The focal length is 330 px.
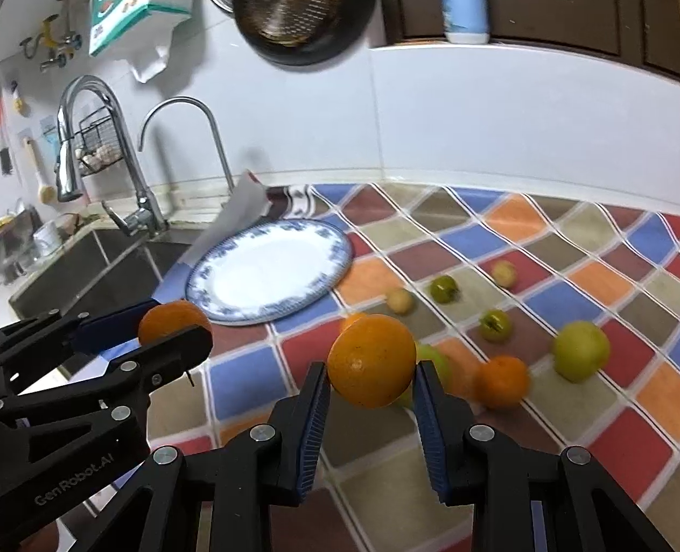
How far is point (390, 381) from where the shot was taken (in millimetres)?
104

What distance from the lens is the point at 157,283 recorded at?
19.39 inches

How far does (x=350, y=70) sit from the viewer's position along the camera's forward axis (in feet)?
1.328

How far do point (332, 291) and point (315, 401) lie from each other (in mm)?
269

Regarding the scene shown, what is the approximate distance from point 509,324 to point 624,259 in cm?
23.7

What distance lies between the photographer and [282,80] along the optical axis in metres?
0.450

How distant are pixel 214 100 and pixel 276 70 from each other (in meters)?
0.148

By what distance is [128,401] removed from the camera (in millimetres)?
93

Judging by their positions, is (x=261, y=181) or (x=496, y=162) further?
(x=261, y=181)

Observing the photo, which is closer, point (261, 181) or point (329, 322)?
point (329, 322)

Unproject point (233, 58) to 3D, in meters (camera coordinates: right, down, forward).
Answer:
(-0.186, -0.362, 0.449)

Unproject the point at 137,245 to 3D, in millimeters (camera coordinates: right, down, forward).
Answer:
(-453, -68, 638)

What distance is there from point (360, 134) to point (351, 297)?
0.261 meters

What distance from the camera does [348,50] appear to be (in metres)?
0.387

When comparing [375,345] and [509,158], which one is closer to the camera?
[375,345]

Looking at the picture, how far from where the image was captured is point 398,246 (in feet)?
1.342

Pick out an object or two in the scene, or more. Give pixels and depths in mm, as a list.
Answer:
- plate (337, 245): 418 mm
- tangerine (501, 382): 200 mm

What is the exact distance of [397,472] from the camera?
0.632 feet
